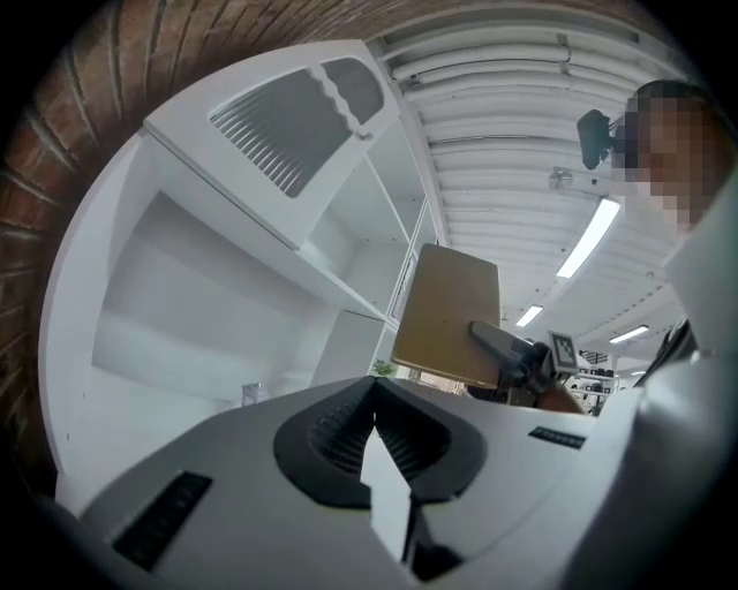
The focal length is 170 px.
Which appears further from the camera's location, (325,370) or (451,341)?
(325,370)

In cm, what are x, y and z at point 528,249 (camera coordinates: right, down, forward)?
(220.4, -62.0, 191.3)

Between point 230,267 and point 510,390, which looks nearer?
point 510,390

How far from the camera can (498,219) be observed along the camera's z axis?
176.6cm

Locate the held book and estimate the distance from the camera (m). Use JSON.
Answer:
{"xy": [446, 316], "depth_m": 0.247}

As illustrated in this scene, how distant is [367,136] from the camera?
33.2 centimetres

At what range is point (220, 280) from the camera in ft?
1.319

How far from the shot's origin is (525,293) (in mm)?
2796

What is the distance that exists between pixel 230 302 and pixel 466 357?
59.6cm

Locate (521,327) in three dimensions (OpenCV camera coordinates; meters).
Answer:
(3.973, 0.911, 3.723)

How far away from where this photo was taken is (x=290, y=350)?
645 mm

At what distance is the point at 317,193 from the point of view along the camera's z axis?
28.1cm

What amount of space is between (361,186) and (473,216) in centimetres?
203.3

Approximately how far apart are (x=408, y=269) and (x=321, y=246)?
0.354 m

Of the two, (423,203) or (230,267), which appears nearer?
(230,267)

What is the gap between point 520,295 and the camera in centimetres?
294.0

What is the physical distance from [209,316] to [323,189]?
45.9 cm

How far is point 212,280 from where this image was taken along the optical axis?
1.253 feet
